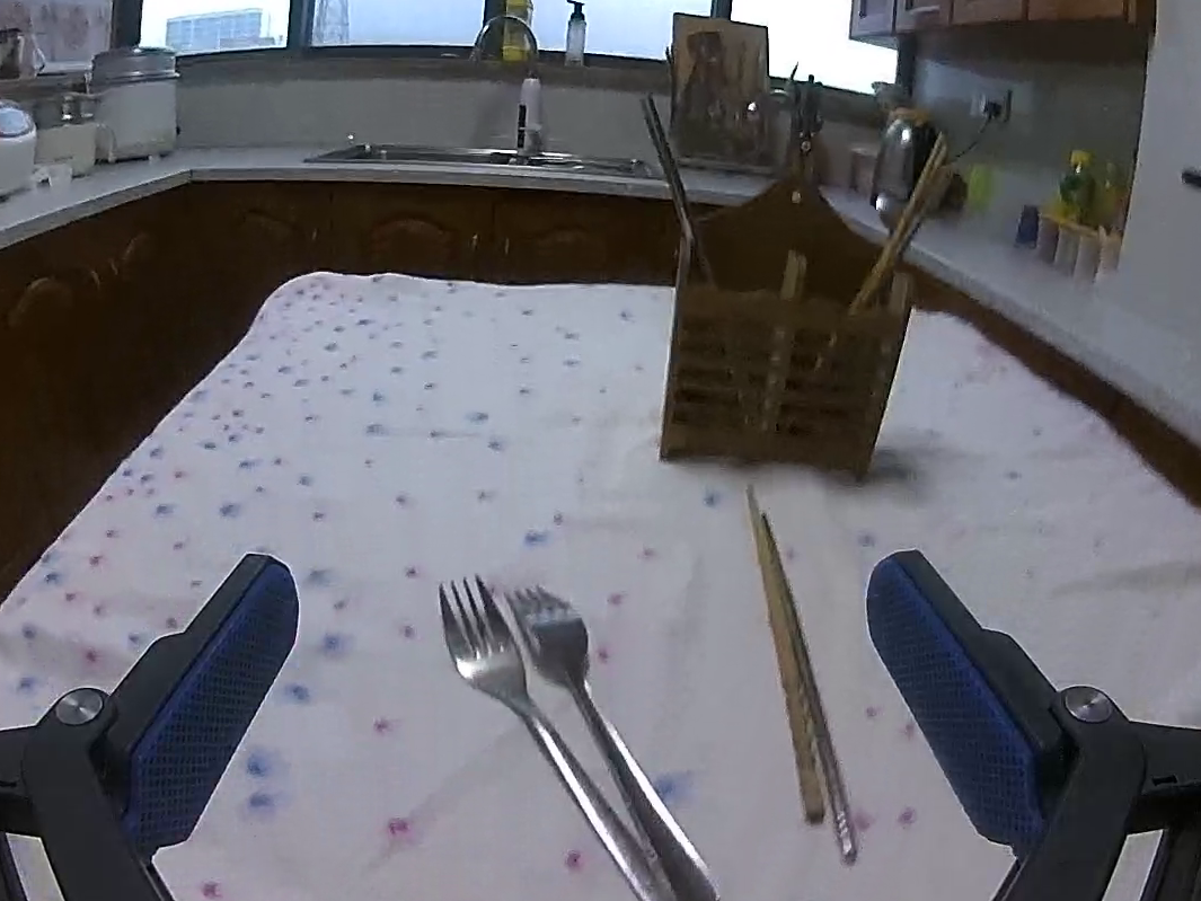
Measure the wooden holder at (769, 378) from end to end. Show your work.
Actual size ≈ 20.6 cm
Edges: (775, 460), (806, 182)
Size in pixels = √((806 − 775)² + (460 − 182)²) = 280 px
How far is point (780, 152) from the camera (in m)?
2.064
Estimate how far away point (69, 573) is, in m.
0.300
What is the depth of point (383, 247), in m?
1.554
